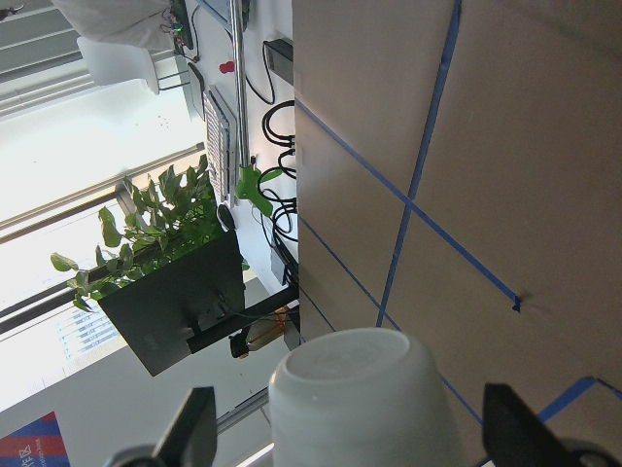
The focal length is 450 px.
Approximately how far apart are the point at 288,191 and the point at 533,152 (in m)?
0.66

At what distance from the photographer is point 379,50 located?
44.1cm

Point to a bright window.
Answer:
[86,146]

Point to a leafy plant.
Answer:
(160, 229)

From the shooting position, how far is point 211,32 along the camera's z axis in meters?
0.97

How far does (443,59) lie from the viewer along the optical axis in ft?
1.25

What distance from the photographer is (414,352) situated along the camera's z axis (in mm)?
148

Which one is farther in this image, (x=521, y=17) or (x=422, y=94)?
(x=422, y=94)

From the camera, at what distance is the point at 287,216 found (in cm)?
102.8

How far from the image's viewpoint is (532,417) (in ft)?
0.40

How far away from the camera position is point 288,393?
15.0 cm

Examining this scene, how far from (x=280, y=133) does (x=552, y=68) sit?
578mm

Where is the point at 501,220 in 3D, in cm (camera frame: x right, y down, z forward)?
(16.8, -1.2, 40.5)

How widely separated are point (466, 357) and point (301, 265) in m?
0.44

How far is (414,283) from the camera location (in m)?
0.58

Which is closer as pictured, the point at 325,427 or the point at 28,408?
the point at 325,427

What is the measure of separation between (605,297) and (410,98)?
23.9 cm

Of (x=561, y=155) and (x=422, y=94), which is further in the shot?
(x=422, y=94)

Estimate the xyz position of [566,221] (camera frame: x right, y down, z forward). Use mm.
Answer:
(195, -9, 349)
